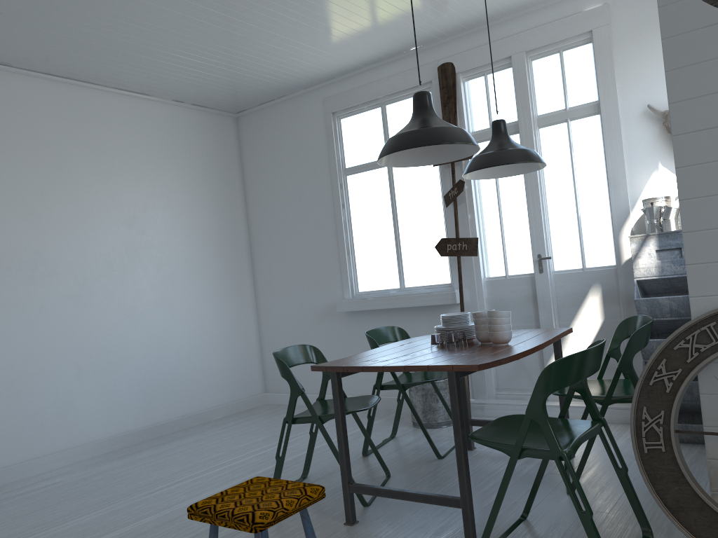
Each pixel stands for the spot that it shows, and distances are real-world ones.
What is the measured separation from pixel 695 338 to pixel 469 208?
11.2 ft

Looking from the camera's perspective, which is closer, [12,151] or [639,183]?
[639,183]

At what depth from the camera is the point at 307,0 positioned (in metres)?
4.96

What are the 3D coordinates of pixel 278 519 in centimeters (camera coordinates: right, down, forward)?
(-31, 92, 238)

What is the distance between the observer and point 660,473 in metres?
2.80

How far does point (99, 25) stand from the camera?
197 inches

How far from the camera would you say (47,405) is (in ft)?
18.6

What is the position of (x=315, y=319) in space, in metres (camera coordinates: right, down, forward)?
(-0.51, 0.45, 7.28)

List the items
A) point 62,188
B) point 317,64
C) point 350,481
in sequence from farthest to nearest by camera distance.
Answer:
point 317,64
point 62,188
point 350,481

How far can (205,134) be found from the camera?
7430 mm

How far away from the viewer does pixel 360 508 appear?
384 centimetres

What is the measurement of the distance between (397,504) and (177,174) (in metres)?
4.72

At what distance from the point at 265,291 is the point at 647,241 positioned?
4605 mm

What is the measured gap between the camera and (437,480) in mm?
4193

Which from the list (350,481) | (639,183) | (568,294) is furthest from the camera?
(568,294)

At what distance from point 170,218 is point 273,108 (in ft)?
6.00

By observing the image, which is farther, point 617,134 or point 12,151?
point 12,151

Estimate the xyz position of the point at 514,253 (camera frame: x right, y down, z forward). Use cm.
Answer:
(146, -25, 585)

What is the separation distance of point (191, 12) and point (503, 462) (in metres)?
4.21

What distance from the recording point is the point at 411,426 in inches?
228

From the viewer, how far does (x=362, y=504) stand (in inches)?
151

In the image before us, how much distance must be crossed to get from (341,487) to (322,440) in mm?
1379
